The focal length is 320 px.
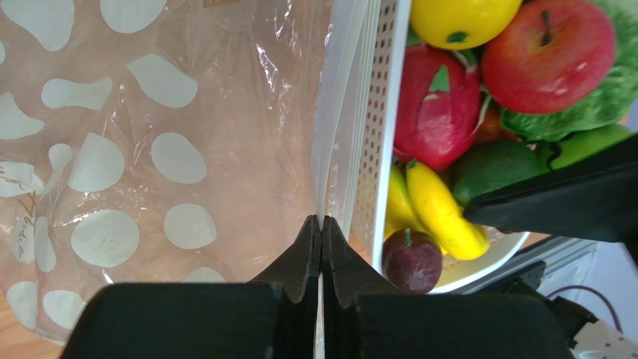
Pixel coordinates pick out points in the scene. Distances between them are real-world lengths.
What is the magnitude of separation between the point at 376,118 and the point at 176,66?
155mm

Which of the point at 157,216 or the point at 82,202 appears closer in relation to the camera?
the point at 82,202

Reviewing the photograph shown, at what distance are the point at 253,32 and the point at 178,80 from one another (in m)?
0.068

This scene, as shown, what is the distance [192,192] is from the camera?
272 millimetres

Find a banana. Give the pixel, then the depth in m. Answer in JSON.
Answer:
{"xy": [442, 209], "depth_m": 0.279}

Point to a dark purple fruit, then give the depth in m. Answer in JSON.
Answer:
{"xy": [410, 260], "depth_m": 0.269}

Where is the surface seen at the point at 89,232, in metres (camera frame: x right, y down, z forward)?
(-0.179, 0.038, 0.245)

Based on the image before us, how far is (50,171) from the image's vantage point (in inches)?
8.88

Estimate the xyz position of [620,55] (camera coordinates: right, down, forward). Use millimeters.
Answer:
(232, -100, 251)

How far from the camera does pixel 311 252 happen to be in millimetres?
99

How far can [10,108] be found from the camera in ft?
0.673

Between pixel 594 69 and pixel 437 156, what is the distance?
11.5 cm

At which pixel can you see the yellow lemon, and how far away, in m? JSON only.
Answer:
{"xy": [460, 16], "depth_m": 0.203}

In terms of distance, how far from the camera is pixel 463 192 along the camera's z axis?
0.279 m

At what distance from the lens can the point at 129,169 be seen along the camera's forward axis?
246mm

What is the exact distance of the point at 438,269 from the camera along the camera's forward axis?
11.09 inches

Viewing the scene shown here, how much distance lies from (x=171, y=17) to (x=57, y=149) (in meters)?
0.122

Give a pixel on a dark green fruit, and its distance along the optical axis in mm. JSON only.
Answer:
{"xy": [498, 168], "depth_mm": 268}

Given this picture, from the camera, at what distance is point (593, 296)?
72.1cm

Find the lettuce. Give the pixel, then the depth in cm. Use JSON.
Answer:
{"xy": [603, 97], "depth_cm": 25.6}

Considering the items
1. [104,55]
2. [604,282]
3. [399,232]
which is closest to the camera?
[104,55]
